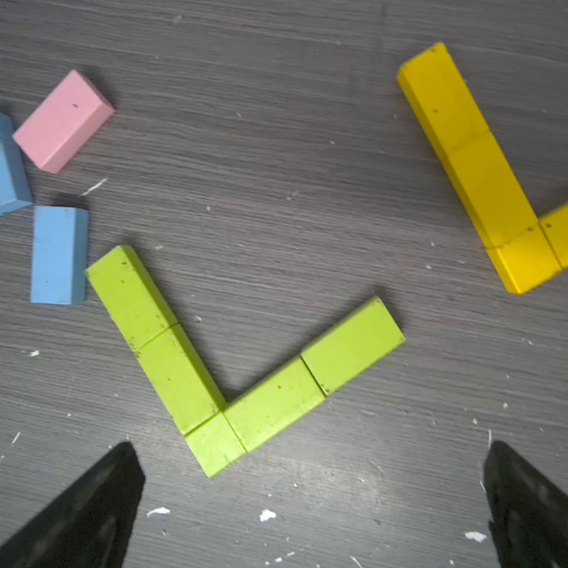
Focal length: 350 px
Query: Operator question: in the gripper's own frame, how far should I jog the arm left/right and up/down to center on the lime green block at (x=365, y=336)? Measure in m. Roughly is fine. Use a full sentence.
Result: Move the gripper 0.03 metres to the right and 0.05 metres down.
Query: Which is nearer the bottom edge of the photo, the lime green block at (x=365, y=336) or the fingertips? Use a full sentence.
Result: The fingertips are nearer the bottom of the photo than the lime green block at (x=365, y=336).
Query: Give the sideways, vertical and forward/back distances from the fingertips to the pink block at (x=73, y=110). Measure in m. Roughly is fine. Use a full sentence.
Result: That's 0.16 metres to the left, 0.06 metres up and 0.19 metres forward.
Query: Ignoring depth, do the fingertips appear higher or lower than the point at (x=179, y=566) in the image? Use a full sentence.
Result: In the image, the fingertips appear higher than the point at (x=179, y=566).
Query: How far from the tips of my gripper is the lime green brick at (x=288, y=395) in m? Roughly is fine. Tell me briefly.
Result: Distance is 0.13 metres.
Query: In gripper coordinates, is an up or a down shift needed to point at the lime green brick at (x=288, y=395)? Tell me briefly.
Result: The gripper should go down.
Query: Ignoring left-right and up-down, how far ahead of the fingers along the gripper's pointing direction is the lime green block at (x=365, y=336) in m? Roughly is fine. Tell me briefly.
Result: Still 0.11 metres.
